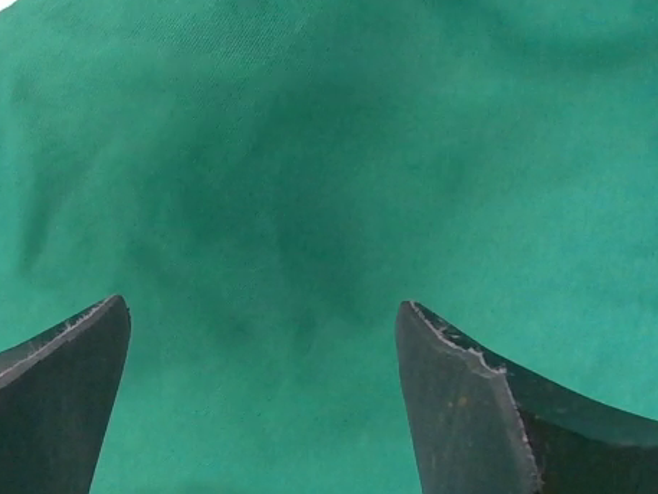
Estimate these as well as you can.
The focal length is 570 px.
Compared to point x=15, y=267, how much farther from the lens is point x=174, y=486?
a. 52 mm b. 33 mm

b

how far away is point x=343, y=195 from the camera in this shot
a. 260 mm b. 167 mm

b

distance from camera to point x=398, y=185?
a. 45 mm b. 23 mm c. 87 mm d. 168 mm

d

